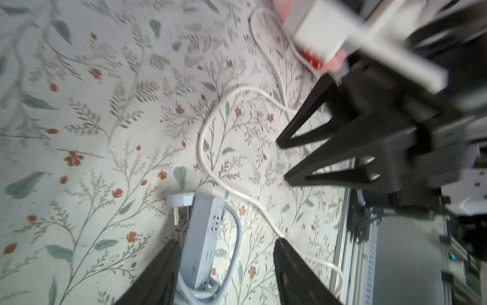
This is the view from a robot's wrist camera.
estimated width of the power strip near (207, 214): 37 millimeters
depth at the power strip near (207, 214): 204 millimeters
